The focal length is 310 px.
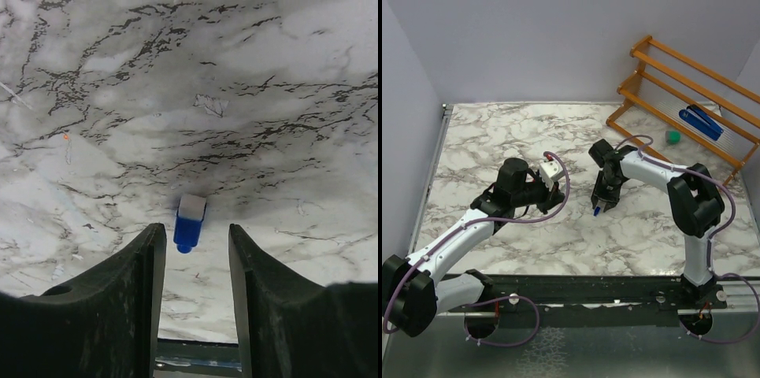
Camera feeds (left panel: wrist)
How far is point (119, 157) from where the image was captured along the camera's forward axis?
137 mm

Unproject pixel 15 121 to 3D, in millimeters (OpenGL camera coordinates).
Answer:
(-72, 28, -132)

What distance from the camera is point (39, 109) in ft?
0.408

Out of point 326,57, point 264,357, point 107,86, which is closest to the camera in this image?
point 264,357

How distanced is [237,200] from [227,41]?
0.238ft

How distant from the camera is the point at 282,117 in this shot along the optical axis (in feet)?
0.349

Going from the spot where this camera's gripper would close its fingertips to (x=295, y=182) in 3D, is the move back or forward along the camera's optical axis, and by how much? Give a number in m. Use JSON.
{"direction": "back", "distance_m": 0.021}

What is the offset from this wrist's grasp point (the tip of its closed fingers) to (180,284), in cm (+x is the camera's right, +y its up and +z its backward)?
(-0.9, -4.9, -7.6)

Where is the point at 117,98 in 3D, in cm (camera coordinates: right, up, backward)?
(-2.6, 3.3, -11.3)

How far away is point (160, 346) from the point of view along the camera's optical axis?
1.227ft

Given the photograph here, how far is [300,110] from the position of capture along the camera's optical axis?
0.337ft

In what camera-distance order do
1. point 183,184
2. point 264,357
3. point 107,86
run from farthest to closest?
point 183,184
point 107,86
point 264,357

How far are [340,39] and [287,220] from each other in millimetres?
86

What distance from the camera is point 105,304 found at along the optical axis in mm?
65

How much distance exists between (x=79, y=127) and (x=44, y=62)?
27 mm

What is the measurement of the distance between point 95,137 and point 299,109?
3.18 inches

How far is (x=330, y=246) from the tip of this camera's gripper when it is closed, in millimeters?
72

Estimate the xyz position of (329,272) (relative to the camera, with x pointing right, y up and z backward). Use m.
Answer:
(0.084, -0.050, -0.177)

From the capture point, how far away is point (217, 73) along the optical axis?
0.099 meters

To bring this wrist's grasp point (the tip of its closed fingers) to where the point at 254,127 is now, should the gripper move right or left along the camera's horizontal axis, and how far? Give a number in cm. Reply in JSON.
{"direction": "right", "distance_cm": 2.0}

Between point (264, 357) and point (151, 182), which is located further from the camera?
point (151, 182)

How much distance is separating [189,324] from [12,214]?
0.184 metres

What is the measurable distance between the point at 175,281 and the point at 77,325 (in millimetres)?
176

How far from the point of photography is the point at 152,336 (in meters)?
0.116

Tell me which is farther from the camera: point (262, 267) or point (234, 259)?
point (234, 259)

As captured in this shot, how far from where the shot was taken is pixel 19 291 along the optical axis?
0.300 m
